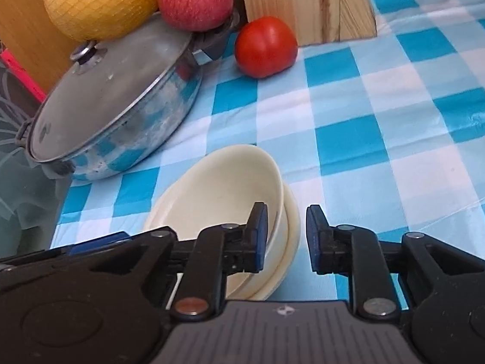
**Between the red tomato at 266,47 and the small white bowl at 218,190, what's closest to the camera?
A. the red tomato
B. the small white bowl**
B

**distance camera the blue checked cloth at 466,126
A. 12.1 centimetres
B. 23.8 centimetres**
B

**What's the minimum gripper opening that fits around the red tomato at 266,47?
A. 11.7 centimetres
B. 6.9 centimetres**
B

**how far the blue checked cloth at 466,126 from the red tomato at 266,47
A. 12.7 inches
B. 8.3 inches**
B

